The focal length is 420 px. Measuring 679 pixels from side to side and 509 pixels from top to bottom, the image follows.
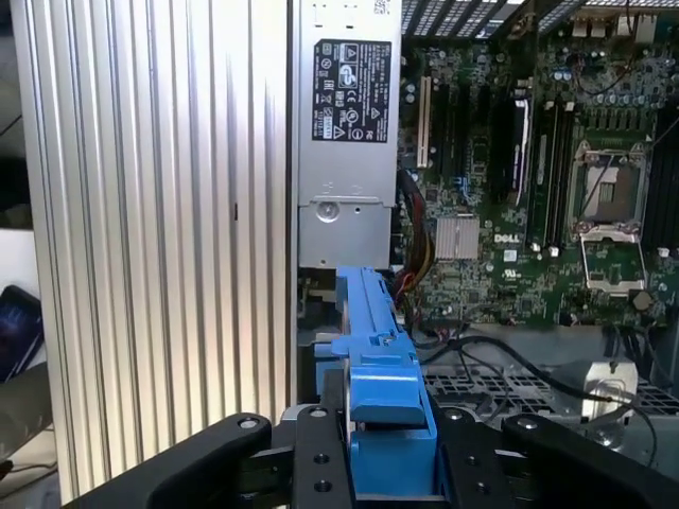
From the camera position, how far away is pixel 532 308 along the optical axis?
18.29 inches

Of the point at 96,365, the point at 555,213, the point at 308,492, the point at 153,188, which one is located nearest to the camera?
the point at 308,492

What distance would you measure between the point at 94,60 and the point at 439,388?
51.5cm

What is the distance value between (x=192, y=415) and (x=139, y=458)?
9.3cm

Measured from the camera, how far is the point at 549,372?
47.1 cm

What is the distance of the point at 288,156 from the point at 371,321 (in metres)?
0.17

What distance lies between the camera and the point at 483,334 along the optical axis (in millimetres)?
478

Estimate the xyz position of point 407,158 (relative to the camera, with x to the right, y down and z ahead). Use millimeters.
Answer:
(71, -104, 430)

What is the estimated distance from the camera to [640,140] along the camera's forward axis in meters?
0.43

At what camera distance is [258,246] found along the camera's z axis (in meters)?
0.48

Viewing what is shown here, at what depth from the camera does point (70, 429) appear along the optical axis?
20.34 inches

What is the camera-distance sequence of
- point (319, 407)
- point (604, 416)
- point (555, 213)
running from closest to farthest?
point (319, 407) < point (604, 416) < point (555, 213)

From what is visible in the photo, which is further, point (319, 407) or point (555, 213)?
point (555, 213)

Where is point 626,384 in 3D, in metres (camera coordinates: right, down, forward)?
(0.267, 0.115, 0.386)

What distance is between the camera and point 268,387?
0.51 m

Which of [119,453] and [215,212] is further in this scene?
[119,453]

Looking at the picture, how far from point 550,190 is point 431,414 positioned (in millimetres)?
396

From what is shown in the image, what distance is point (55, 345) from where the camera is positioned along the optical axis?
0.50 metres

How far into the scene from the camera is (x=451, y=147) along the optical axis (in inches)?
17.08

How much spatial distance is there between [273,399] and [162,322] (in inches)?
6.32

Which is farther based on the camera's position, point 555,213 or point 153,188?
point 153,188

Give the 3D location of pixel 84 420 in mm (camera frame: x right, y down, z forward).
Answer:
(-315, 198, 514)

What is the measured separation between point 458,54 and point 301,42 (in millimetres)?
215
